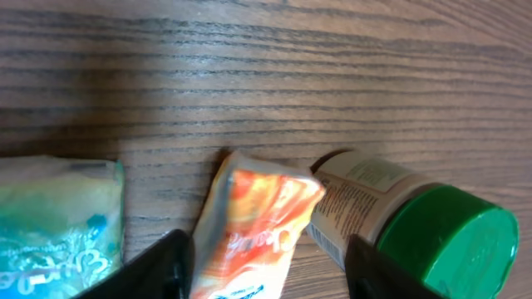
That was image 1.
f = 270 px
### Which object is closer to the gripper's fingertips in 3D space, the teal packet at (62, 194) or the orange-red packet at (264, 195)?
the orange-red packet

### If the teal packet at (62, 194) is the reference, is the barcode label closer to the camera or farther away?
farther

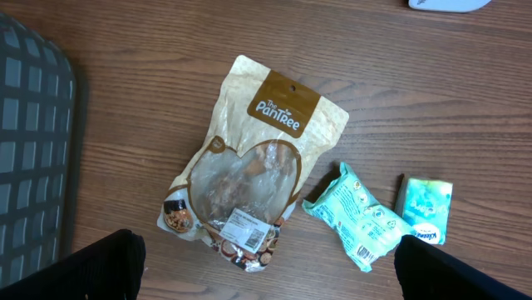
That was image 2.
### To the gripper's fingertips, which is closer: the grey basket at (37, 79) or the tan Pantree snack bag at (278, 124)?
the tan Pantree snack bag

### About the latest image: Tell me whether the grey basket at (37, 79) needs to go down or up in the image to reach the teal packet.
down

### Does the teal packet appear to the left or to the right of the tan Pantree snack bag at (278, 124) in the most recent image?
right

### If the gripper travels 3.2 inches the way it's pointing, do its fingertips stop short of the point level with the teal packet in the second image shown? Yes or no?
yes

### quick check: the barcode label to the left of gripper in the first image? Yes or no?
no

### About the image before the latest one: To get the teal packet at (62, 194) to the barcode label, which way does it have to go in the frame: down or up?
down

